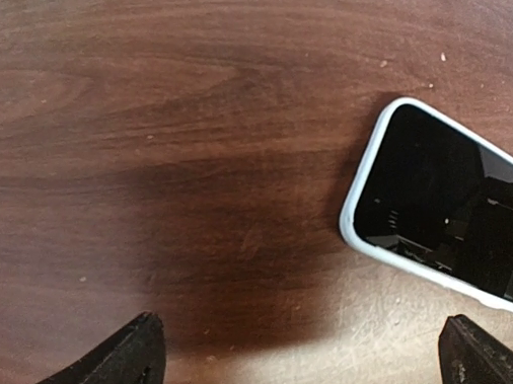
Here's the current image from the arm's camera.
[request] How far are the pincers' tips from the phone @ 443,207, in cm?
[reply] 9.2cm
